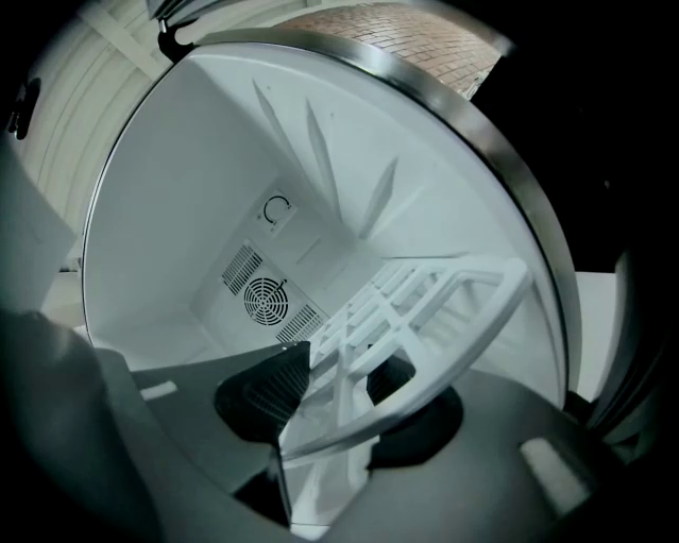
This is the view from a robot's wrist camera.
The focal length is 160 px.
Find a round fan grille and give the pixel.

<264, 300>

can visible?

no

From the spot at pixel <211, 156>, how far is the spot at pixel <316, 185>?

0.13 m

